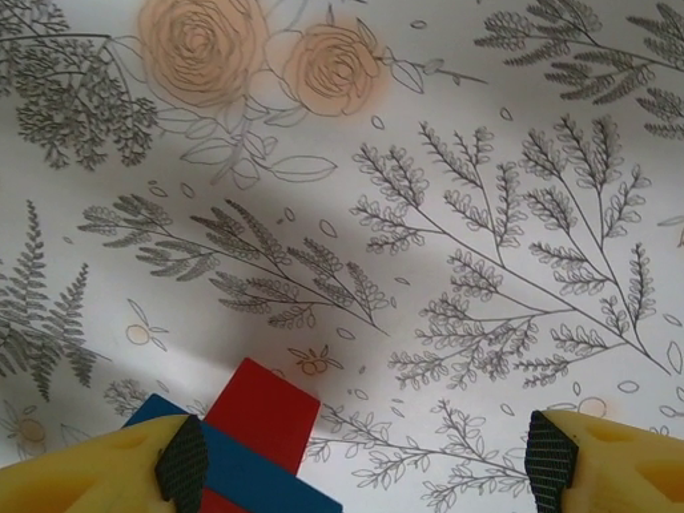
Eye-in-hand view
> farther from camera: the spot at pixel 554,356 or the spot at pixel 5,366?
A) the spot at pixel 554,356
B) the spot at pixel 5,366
B)
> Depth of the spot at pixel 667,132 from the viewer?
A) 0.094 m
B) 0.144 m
B)
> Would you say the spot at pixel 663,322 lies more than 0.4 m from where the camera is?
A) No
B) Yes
A)
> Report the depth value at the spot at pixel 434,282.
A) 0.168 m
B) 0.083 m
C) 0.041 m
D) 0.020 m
A)
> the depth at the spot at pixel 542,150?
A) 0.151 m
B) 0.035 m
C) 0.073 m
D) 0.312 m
A)
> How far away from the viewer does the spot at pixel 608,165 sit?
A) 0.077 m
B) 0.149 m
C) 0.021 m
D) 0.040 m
B)
